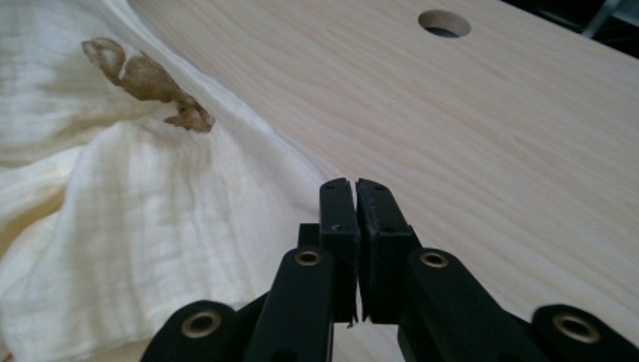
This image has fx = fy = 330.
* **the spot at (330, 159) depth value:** 207 millimetres.
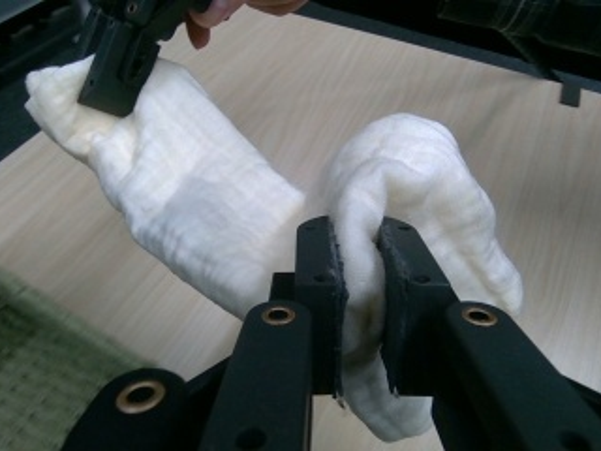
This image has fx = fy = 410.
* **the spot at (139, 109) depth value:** 182 millimetres.
